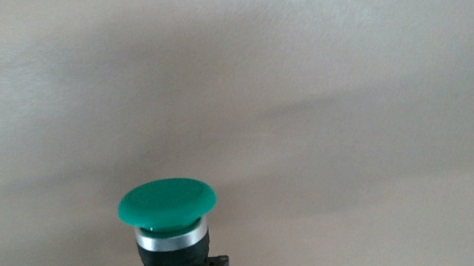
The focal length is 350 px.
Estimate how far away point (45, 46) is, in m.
0.21
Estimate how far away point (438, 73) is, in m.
0.19
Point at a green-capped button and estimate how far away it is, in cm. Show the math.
Position in the image: (164, 205)
Endpoints: (119, 205), (213, 205)
Apparent span = 213 − 119 = 94 px
Real span ≈ 3.7 cm
Distance = focal length × real span ÷ apparent span = 350 × 3.7 ÷ 94 = 13.8 cm
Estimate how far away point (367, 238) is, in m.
0.24
